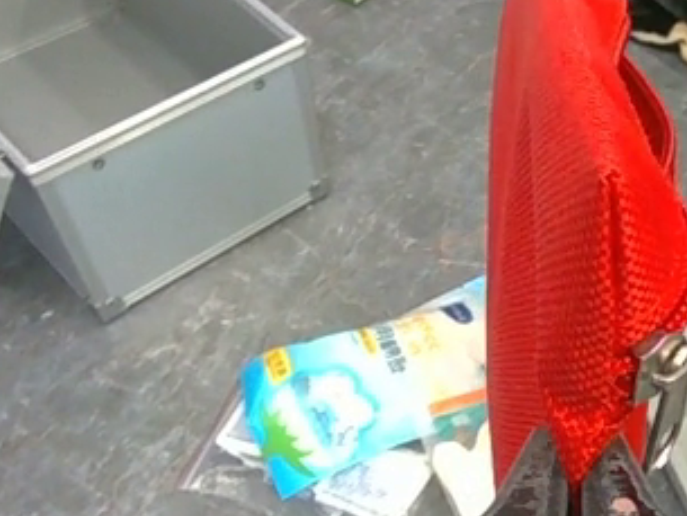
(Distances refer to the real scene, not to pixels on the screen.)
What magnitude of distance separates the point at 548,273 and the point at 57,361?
0.495 metres

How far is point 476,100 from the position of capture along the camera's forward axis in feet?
2.275

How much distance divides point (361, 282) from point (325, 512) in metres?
0.151

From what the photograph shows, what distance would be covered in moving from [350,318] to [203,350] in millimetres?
82

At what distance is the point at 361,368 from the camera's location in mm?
525

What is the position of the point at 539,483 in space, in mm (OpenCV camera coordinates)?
(23, 26, 111)

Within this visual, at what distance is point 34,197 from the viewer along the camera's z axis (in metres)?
0.525

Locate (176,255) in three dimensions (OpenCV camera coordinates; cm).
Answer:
(-9.1, 0.0, 59.8)

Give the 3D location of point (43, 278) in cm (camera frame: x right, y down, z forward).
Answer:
(-16.7, 1.3, 62.2)

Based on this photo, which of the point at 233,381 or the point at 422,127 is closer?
the point at 233,381

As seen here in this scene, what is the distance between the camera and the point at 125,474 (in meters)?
0.532

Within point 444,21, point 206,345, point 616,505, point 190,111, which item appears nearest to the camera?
point 616,505

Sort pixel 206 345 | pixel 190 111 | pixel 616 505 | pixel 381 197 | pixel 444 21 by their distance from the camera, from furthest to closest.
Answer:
pixel 444 21 > pixel 381 197 > pixel 206 345 > pixel 190 111 > pixel 616 505

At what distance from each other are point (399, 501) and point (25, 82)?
411 mm

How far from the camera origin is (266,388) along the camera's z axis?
0.528 metres

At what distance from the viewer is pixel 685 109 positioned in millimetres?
671

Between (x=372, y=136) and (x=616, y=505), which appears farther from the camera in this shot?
(x=372, y=136)

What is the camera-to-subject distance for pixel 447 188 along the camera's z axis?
0.641 m

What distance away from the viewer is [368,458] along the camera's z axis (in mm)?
503

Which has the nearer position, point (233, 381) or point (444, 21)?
point (233, 381)

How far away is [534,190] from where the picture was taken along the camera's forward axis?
0.132 m

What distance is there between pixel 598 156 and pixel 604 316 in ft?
0.066

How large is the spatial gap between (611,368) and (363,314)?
471mm
